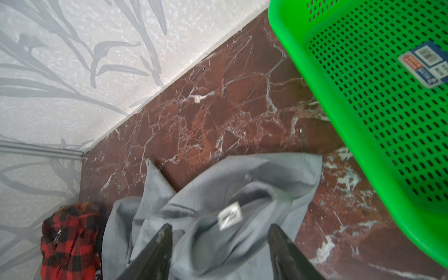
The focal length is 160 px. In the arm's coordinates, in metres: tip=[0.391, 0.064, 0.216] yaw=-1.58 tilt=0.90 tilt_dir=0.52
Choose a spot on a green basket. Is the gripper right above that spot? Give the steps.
Green basket: pixel (344, 40)
Where the gripper would land: (275, 206)
Offset right in the picture ≈ 0.124 m
Offset up in the picture ≈ 0.238 m
Picture right, in the arm's axes = (cos(yaw), sin(yaw)) = (cos(-1.58), sin(-1.58)) = (-0.009, -1.000)
Picture up, in the arm's axes = (-sin(yaw), cos(yaw)) = (1.000, -0.009)
Move = offset right × picture right + offset up × picture up = 0.124 × (-0.009, -1.000) + 0.238 × (1.000, -0.009) = (0.237, -0.126) m
Target = tip + move = (0.391, 0.064) + (0.237, -0.126) = (0.628, -0.062) m
Length of the move = √(0.237² + (-0.126)²) = 0.268 m
Lined up (within 0.02 m)? 0.268 ≥ 0.02, so no
